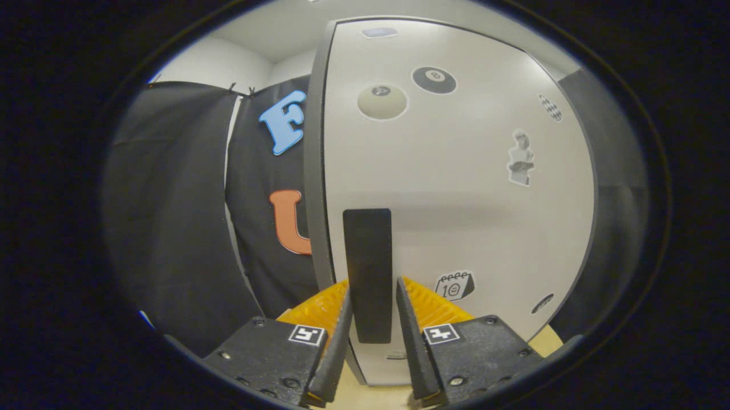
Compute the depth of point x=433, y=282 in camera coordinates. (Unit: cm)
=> I'd say 14.9 cm.
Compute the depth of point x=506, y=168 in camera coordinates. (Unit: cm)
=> I'd say 13.2 cm.
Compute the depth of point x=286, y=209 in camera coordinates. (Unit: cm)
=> I'd say 75.7 cm.
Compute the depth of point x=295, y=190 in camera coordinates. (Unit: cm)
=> I'd say 74.5 cm.
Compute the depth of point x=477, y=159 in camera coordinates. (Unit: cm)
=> I'd say 13.5 cm.
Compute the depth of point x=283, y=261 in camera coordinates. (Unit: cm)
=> I'd say 77.2 cm.
